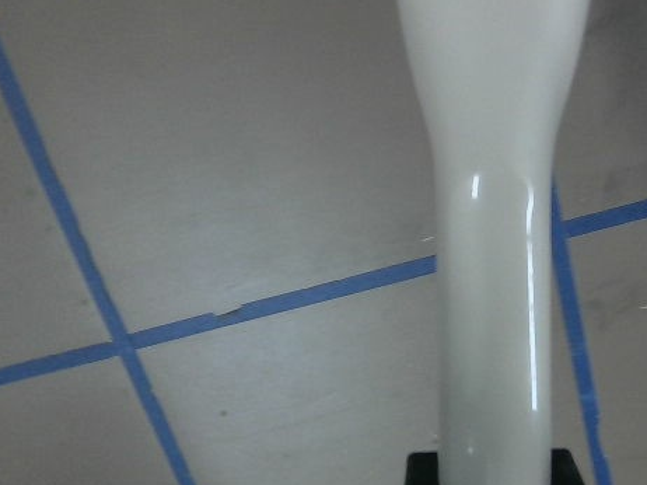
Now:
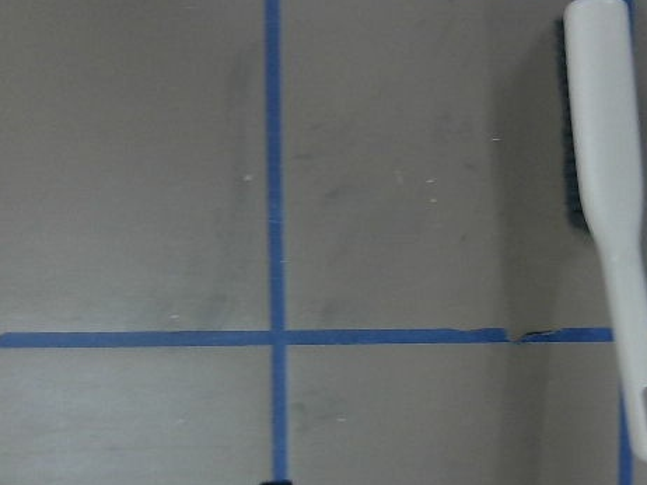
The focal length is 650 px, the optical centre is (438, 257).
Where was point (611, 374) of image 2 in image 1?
out of view
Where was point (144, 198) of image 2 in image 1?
[352, 103]
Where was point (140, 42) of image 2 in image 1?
out of view
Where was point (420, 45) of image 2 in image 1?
out of view
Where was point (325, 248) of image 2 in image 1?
[594, 107]
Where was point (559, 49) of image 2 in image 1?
out of view
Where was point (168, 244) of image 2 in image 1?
[397, 154]
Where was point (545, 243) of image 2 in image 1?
out of view
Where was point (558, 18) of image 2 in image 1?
out of view
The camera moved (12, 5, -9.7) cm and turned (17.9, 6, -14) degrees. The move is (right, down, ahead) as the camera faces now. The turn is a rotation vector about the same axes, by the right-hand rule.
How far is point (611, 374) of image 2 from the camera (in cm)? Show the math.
Match in image 1: out of view, so can't triangulate
Depth by eye ≈ 45.0 cm
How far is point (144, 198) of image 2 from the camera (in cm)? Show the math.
Match in image 1: (352, 103)
Lens distortion: small
With the camera's turn undone = (352, 103) rotated by (-17.9, -6, 14) degrees = (300, 282)
Shift in x = 300 − 144 = 156 px
Pixels from centre = 300 − 438 = -138 px
Depth = (focal length × move right − pixels from centre × move ahead) / shift = (650 × 12 − (-138) × (-9.7)) / 156 = (7800 − 1338.6) / 156 = 6461.4 / 156 = 41.4 cm
